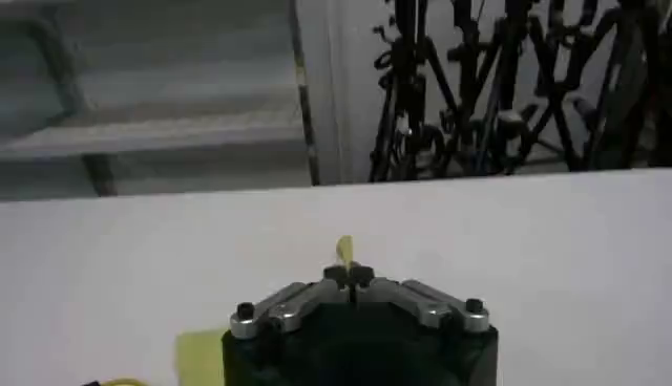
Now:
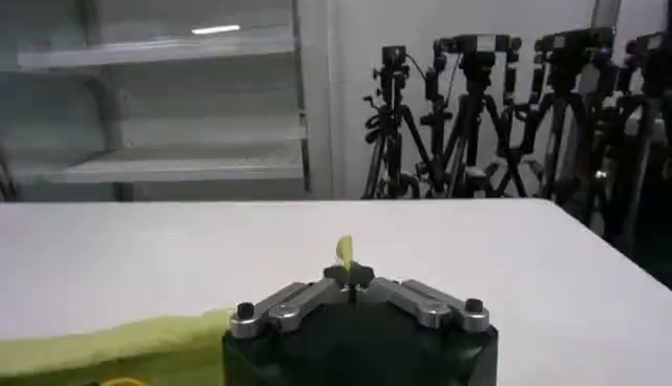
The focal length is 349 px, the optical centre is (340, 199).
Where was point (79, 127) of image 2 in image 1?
[26, 87]
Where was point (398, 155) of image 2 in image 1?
[421, 102]
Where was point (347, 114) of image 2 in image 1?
[349, 50]
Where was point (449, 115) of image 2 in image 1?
[485, 46]
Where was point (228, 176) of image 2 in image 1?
[212, 140]
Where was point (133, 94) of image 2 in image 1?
[89, 42]
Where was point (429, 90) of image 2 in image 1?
[458, 14]
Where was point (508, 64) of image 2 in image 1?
out of view
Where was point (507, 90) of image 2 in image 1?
[554, 9]
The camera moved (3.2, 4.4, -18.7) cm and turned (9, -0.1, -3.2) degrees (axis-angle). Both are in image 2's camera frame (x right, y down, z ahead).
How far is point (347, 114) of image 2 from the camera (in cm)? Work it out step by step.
Same point in image 1: (349, 50)
Lens distortion: small
With the camera's turn undone = (349, 50) rotated by (-9, 0.1, 3.2) degrees = (356, 112)
Parallax in x = 356 - 347 = 9 px, too small to triangulate
Depth ≈ 153.3 cm
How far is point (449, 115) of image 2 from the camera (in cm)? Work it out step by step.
Same point in image 1: (485, 46)
Lens distortion: small
With the camera's turn undone = (485, 46) rotated by (-9, 0.1, 3.2) degrees = (485, 115)
Parallax in x = 485 - 449 = 36 px
Pixels from centre = 485 - 340 = 145 px
Depth = (focal length * move right - pixels from centre * move ahead) / parallax = (349 * 3.2 - 145 * (-18.7)) / 36 = (1116.8 - (-2711.5)) / 36 = 3828.3 / 36 = 106.3 cm
